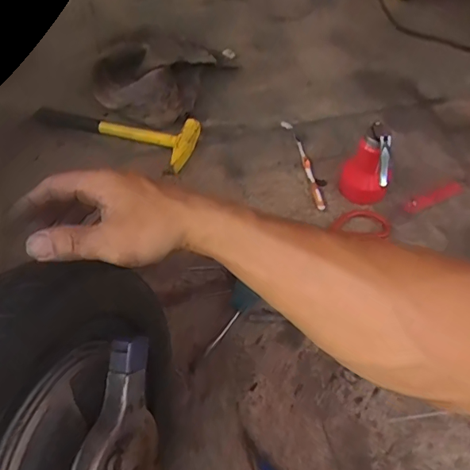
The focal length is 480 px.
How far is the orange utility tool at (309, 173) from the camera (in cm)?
82.1
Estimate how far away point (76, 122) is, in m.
0.856
